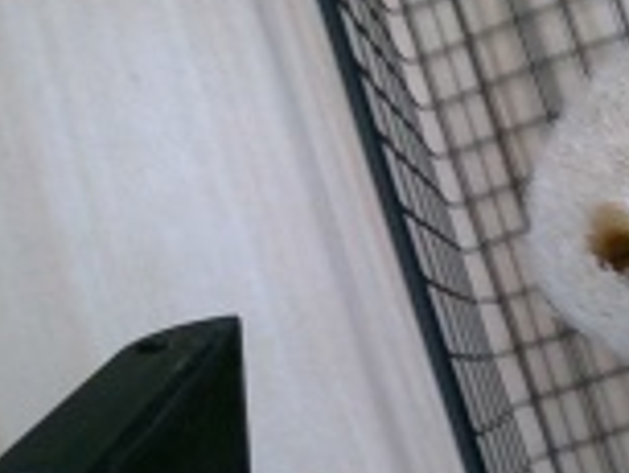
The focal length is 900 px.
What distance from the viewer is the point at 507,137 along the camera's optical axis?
0.741 ft

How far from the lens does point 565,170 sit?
146mm

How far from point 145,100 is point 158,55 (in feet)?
0.042

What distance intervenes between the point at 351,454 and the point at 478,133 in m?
0.088

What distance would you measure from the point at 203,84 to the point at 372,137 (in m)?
0.111

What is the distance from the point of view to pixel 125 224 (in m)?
0.255

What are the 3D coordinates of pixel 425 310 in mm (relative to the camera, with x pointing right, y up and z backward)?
(18, -12, -145)

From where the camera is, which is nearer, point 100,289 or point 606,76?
point 606,76

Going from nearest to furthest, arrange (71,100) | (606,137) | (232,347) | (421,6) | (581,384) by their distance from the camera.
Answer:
1. (232,347)
2. (606,137)
3. (581,384)
4. (421,6)
5. (71,100)

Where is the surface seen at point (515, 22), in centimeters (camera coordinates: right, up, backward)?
(5.2, 5.5, -22.8)

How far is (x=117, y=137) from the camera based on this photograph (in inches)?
10.17

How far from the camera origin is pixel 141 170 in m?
0.255

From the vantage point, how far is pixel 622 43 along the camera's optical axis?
0.721 ft

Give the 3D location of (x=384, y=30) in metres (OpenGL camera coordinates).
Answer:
(0.019, 0.053, -0.236)

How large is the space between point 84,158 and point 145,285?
3.9cm

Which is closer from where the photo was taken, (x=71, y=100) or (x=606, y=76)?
(x=606, y=76)

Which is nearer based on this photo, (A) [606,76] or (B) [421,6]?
(A) [606,76]

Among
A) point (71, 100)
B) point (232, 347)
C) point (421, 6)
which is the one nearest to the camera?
point (232, 347)

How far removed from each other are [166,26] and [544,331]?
13.1cm

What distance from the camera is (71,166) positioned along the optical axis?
0.857 ft

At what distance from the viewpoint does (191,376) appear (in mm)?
87

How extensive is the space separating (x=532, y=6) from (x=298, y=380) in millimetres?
114

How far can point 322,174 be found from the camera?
239mm
